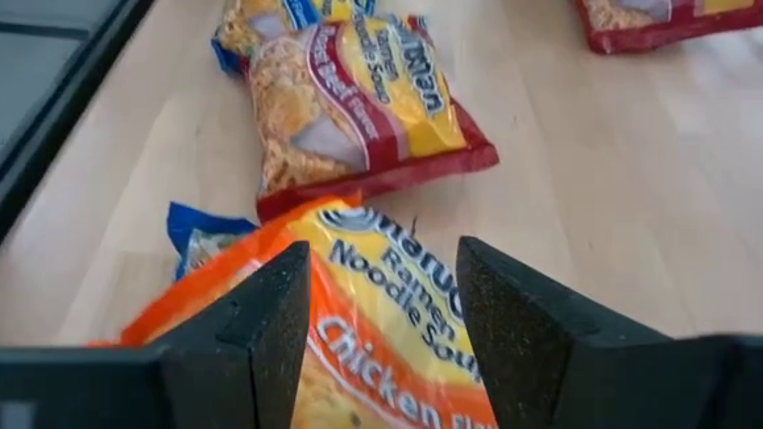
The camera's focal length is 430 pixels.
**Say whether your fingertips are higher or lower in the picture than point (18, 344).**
higher

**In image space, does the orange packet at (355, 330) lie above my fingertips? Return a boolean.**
false

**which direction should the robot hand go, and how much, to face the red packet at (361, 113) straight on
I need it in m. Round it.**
0.00 left; 0.02 up

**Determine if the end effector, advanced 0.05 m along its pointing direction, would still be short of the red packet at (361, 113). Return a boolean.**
true

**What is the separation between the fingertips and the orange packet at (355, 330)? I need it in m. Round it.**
0.03

